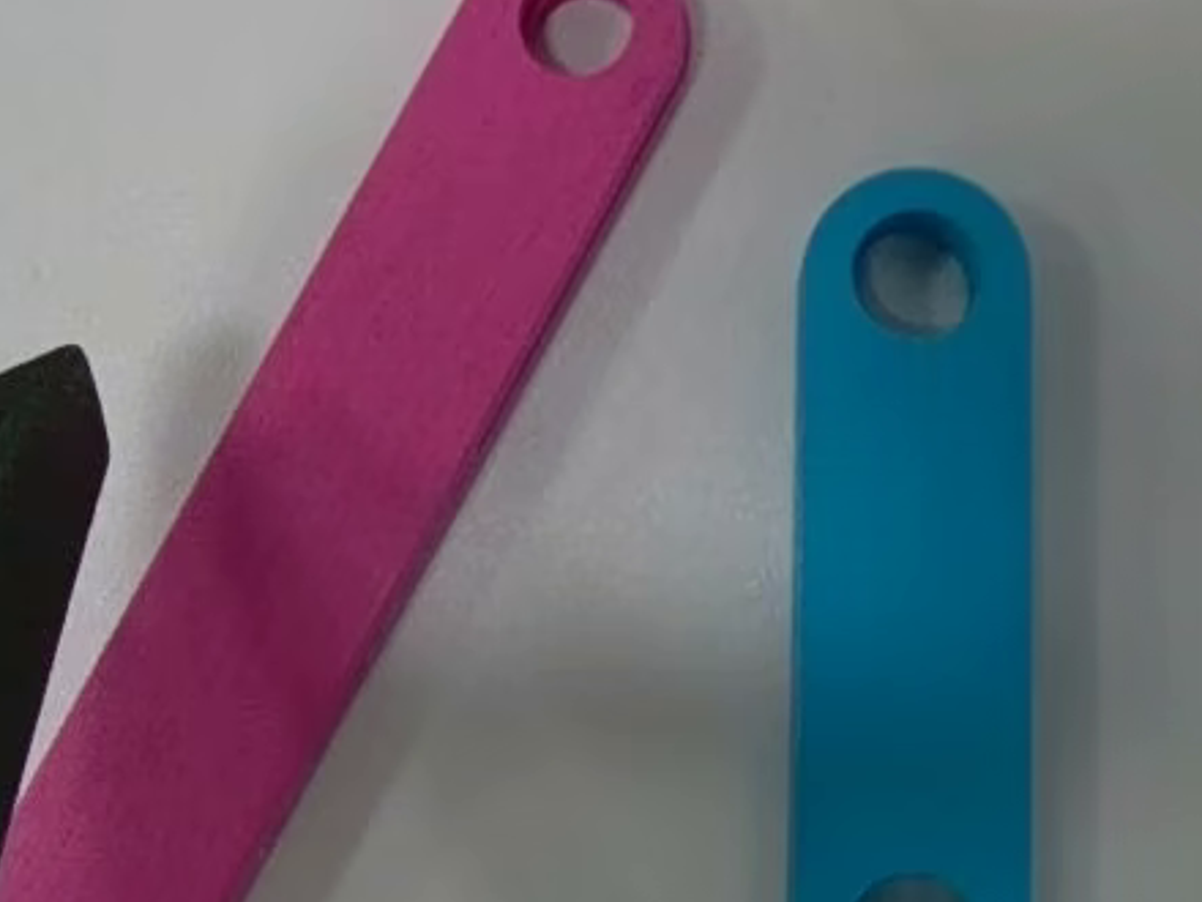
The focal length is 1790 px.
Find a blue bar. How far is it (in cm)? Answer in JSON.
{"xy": [913, 783], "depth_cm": 13.4}
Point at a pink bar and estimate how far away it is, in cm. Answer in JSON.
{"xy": [331, 564], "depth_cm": 13.9}
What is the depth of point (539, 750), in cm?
14.2
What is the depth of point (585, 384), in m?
0.145
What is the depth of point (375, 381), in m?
0.140
